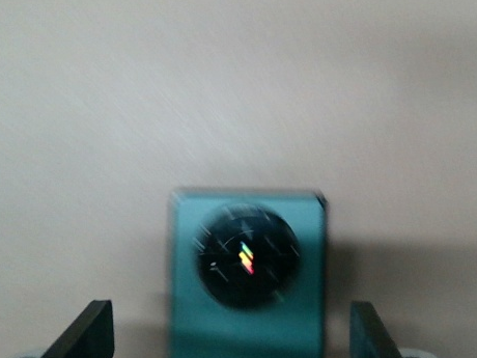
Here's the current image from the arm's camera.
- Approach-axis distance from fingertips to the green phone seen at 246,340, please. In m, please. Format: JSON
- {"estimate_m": 0.013}
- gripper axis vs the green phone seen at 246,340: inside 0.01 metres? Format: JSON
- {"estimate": false}
